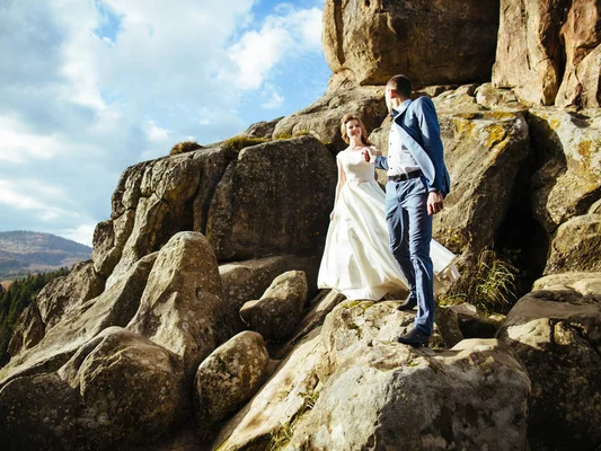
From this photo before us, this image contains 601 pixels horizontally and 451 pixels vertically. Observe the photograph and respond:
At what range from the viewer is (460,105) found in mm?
16740

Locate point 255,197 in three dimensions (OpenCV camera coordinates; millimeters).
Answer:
(-1606, -980, 15080)

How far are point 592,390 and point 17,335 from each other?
70.4 feet

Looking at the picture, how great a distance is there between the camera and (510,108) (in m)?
14.0

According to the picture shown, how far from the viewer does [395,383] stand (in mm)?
5137

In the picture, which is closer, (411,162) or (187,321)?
(411,162)

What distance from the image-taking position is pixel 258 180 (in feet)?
50.0

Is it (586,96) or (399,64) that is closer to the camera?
(586,96)

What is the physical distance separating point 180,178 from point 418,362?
12.0 metres

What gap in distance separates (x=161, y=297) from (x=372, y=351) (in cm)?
707

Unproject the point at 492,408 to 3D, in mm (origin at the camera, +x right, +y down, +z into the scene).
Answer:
(2356, 2255, 5295)

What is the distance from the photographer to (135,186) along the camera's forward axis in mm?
17226

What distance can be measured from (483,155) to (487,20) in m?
11.4

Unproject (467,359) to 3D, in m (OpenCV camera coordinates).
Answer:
(2.22, 1.78, 5.73)

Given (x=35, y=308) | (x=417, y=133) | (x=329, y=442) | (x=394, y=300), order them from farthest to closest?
(x=35, y=308)
(x=394, y=300)
(x=417, y=133)
(x=329, y=442)

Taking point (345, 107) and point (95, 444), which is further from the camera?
point (345, 107)

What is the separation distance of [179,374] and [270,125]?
16.3m

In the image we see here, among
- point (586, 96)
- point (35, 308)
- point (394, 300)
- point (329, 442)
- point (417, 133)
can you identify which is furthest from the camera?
point (35, 308)

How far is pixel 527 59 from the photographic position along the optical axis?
15.3 m

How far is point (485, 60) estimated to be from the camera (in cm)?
1987

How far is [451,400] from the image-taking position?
518cm

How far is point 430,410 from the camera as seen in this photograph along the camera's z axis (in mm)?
5016

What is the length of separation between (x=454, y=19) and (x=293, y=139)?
34.1ft
